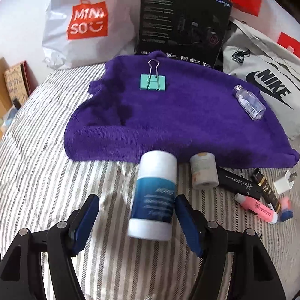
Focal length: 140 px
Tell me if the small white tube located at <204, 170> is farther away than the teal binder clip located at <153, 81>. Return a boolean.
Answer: false
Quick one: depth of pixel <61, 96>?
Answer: Pixel <61, 96> sits 209 millimetres from the camera.
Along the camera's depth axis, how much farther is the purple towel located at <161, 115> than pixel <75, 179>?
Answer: Along the depth axis, the purple towel located at <161, 115> lies beyond pixel <75, 179> by 55 millimetres.
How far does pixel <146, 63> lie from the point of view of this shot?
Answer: The camera sees pixel <146, 63> at a depth of 236 millimetres.
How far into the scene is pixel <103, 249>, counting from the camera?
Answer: From where the picture was taken, pixel <103, 249> is about 100 millimetres away.
